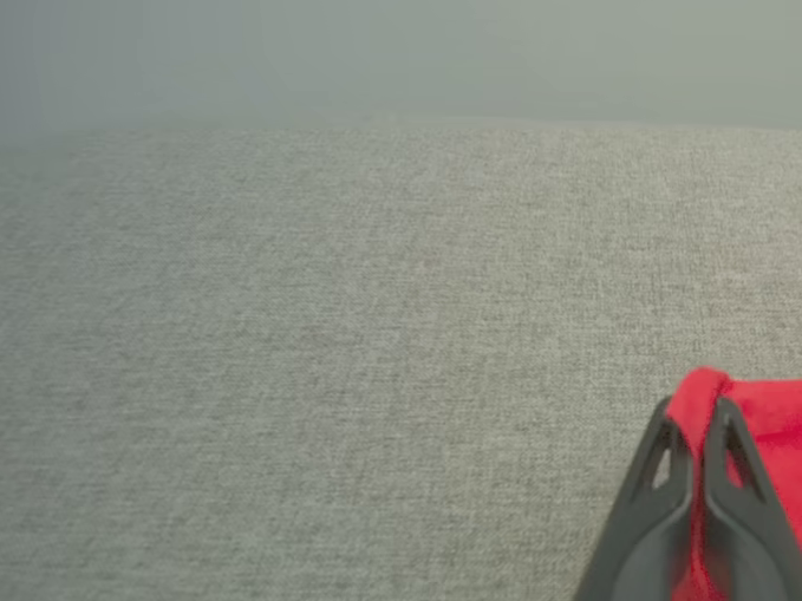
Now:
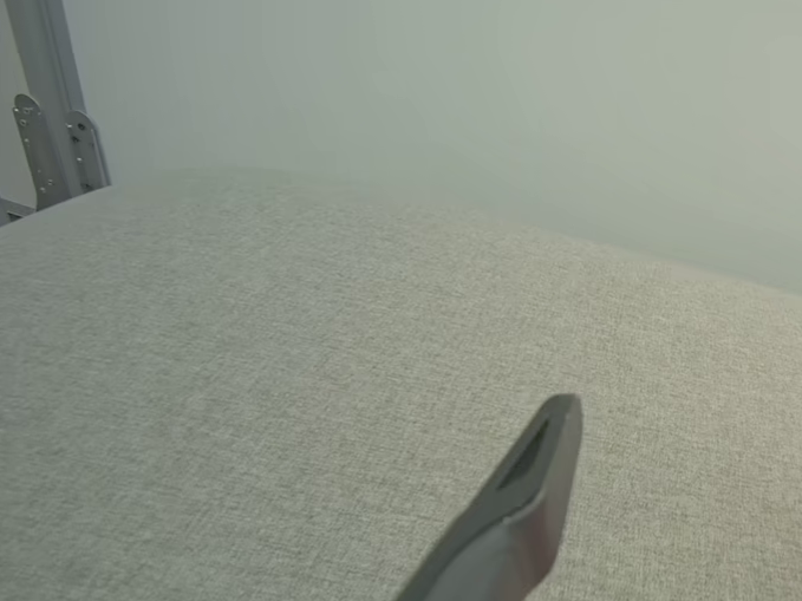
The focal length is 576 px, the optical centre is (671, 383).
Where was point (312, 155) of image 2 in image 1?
[181, 72]
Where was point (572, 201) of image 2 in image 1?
[537, 48]
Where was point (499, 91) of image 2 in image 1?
out of view
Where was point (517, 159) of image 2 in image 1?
[446, 4]
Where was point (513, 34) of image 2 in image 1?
out of view
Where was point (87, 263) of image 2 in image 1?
out of view
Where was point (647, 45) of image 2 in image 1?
out of view
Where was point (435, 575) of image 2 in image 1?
on the gripper
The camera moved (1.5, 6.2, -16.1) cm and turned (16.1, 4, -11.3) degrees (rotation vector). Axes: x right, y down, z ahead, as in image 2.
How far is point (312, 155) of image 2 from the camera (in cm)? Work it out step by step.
Same point in image 1: (181, 72)
Lens distortion: too large to triangulate
Depth ≈ 69.3 cm
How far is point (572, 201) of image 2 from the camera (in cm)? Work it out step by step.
Same point in image 1: (537, 48)
Lens distortion: small
Corrected for the turn = (537, 48) rotated by (-16.1, -4, 11.3) degrees = (559, 214)
Parallax in x = 559 - 572 = -13 px
Pixels from centre = 559 - 671 = -112 px
Depth = (focal length × move right - pixels from centre × move ahead) / parallax = (576 × 1.5 - (-112) × (-16.1)) / (-13) = (864 - 1803.2) / (-13) = -939.2 / (-13) = 72.2 cm
